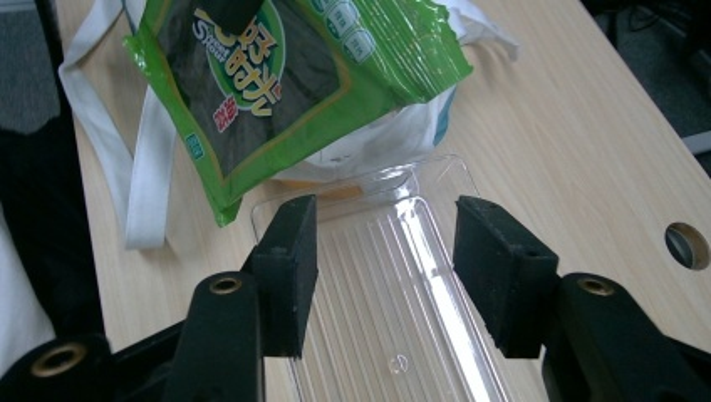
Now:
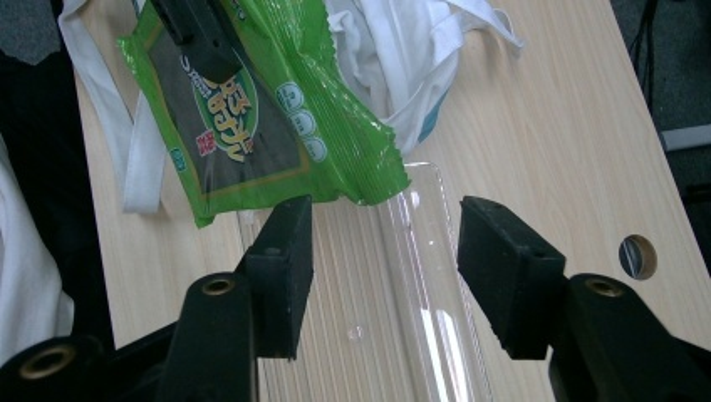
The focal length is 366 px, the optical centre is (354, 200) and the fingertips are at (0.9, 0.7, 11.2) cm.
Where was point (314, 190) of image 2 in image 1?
[360, 106]
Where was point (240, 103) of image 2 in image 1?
[263, 45]
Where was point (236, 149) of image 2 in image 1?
[262, 103]
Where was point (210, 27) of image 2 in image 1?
out of view
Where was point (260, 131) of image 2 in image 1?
[289, 66]
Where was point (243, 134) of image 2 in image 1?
[269, 82]
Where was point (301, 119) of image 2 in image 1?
[341, 12]
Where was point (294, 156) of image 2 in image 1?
[331, 77]
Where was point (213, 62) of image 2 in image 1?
[231, 1]
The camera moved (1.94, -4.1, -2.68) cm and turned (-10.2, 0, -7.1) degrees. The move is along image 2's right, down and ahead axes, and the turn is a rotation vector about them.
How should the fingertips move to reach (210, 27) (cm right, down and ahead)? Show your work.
In image 1: out of view, so can't triangulate
Estimated depth ≈ 13.6 cm
Right of the camera = (x − centre x) × depth ÷ focal length = (210 − 354) × 13.6 ÷ 366 = -5.4 cm
Down from the camera = (y − centre y) × depth ÷ focal length = (27 − 200) × 13.6 ÷ 366 = -6.4 cm
From the fingertips = (right, down, depth) − fingertips = (-5.4, -6.4, 13.6) − (0.9, 0.7, 11.2) = (-6.3, -7.1, 2.4) cm
Between the fingers? no
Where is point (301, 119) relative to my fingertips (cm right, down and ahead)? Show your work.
In image 1: (341, 12)
Lens distortion: small
With the camera's turn undone = (341, 12) rotated by (10.2, 0, 7.1) degrees = (370, -80)
Disparity in y = -80 − 119 = -199 px
Pixels from centre = -80 − 200 = -280 px
Depth = (focal length × move down − pixels from centre × move ahead) ÷ disparity = (366 × (-4.1) − (-280) × (-2.68)) ÷ (-199) = (-1500.6 − 750.4) ÷ (-199) = -2251 ÷ (-199) = 11.3 cm
Right of the camera = (x − centre x) × depth ÷ focal length = (301 − 354) × 11.3 ÷ 366 = -1.6 cm
Down from the camera = (y − centre y) × depth ÷ focal length = (119 − 200) × 11.3 ÷ 366 = -2.5 cm
From the fingertips = (right, down, depth) − fingertips = (-1.6, -2.5, 11.3) − (0.9, 0.7, 11.2) = (-2.5, -3.2, 0.1) cm
Between the fingers? no
